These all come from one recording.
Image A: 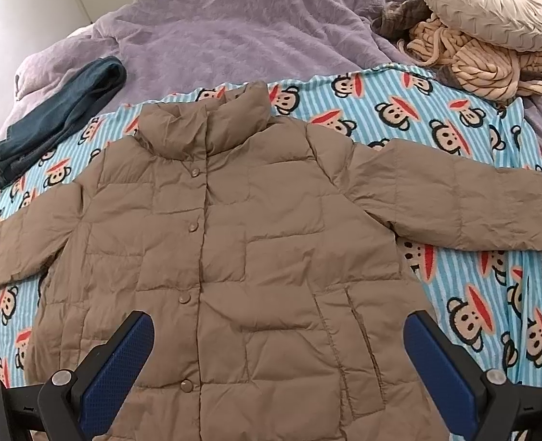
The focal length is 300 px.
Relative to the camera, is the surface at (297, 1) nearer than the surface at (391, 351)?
no
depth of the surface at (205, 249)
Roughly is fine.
~37 centimetres
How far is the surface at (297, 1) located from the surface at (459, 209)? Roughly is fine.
~66 centimetres
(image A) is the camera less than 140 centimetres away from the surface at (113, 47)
yes
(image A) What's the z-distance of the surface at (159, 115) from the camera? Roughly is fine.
~46 centimetres
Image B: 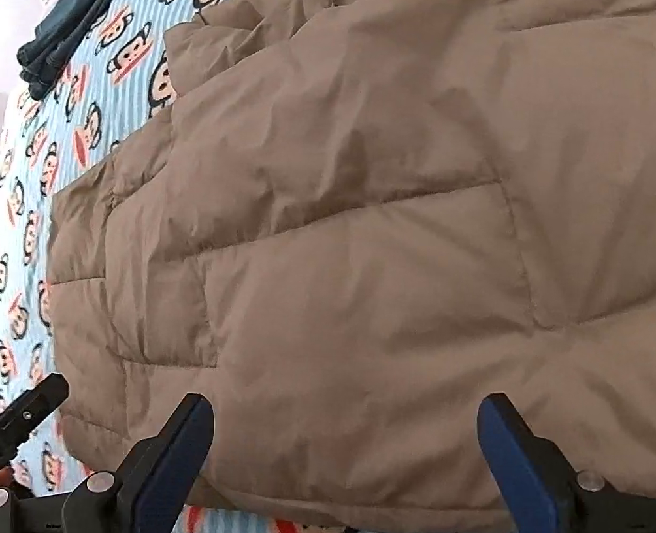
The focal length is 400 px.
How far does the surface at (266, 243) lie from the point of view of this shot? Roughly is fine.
~16 centimetres
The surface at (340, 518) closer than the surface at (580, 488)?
no
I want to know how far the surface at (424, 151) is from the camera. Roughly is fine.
~13 centimetres
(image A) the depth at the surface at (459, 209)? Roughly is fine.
~35 centimetres
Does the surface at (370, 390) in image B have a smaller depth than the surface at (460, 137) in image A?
yes
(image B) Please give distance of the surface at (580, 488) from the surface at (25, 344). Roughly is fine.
~63 centimetres
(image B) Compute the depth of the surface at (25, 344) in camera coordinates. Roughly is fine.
~45 centimetres
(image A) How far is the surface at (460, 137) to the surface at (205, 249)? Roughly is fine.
~46 centimetres
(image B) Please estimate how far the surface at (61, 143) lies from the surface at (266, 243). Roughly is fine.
~43 centimetres
